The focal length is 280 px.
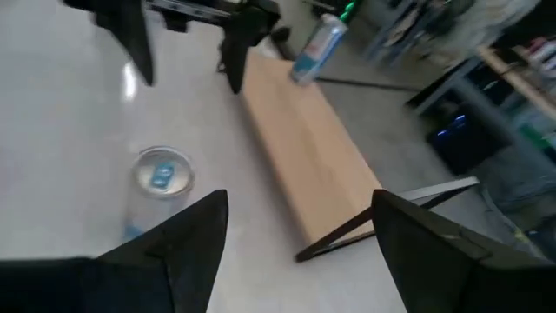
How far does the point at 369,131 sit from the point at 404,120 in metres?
0.658

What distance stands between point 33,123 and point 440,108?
10.598ft

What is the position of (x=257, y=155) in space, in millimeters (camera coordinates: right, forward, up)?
(-33, 475, 3)

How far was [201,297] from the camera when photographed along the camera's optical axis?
77 mm

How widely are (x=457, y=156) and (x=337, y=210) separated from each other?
258.8 centimetres

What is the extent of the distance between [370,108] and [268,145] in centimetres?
234.0

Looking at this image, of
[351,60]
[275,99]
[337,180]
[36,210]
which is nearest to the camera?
[36,210]

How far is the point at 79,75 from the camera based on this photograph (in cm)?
41.9

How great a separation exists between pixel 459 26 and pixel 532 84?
2373 mm

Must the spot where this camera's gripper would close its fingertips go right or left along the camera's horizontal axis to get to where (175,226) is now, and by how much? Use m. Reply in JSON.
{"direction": "left", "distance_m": 0.037}

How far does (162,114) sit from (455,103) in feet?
9.914

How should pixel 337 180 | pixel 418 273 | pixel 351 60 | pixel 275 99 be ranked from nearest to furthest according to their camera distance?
pixel 418 273 → pixel 337 180 → pixel 275 99 → pixel 351 60

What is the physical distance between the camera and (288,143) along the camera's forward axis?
455 millimetres

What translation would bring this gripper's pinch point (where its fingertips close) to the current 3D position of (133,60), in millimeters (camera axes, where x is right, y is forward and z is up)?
(-124, 114, 95)

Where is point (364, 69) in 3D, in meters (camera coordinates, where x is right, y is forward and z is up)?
(0.958, 3.096, 0.961)

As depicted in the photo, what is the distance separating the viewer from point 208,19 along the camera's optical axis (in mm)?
265

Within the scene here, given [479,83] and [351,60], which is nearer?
[479,83]

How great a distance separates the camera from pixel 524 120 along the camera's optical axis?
2.362 metres

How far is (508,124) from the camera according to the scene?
2327mm

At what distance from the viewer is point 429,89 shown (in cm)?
287.6

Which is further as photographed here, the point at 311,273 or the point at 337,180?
the point at 337,180

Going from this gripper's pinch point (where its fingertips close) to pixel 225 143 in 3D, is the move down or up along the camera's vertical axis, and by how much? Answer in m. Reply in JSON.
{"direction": "up", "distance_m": 0.039}

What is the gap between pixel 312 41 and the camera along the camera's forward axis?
0.531m

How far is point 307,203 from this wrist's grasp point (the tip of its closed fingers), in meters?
0.289

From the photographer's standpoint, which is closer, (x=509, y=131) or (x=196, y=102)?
(x=196, y=102)

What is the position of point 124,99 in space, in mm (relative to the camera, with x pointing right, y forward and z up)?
(-232, 428, 87)

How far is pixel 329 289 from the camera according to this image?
1.240 ft
